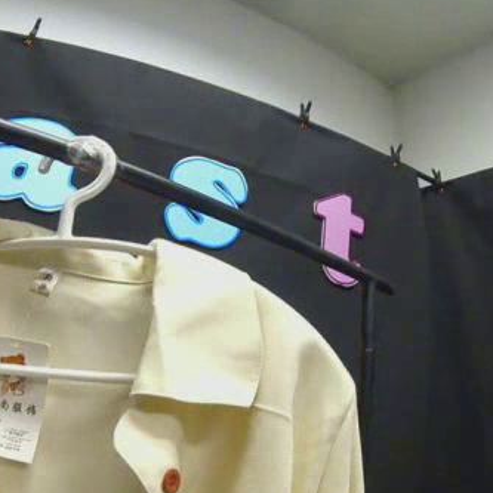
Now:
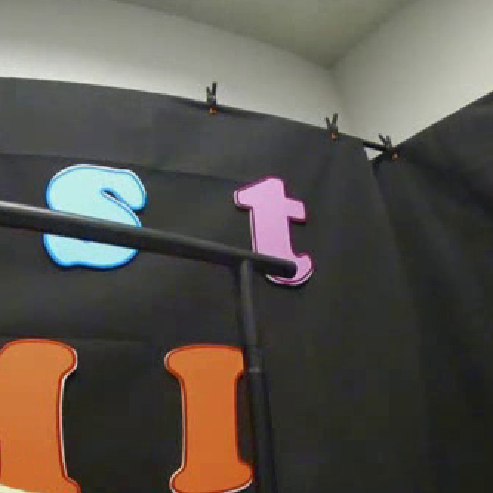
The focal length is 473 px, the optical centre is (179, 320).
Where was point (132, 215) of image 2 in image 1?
[238, 208]
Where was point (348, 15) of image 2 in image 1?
[425, 47]
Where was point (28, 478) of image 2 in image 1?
hidden
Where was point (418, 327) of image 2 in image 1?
[430, 339]
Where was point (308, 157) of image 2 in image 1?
[372, 180]
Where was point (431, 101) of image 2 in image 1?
[481, 146]
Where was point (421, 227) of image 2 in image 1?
[451, 257]
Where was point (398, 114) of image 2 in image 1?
[449, 151]
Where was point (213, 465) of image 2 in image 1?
hidden
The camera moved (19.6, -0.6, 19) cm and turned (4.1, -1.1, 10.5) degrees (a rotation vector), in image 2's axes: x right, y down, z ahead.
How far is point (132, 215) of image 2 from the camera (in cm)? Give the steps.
Match in image 1: (238, 208)
Lens distortion: too large to triangulate
Depth ≈ 90.9 cm
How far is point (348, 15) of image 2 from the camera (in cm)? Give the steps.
Match in image 1: (425, 47)
Lens distortion: too large to triangulate
Depth ≈ 181.5 cm
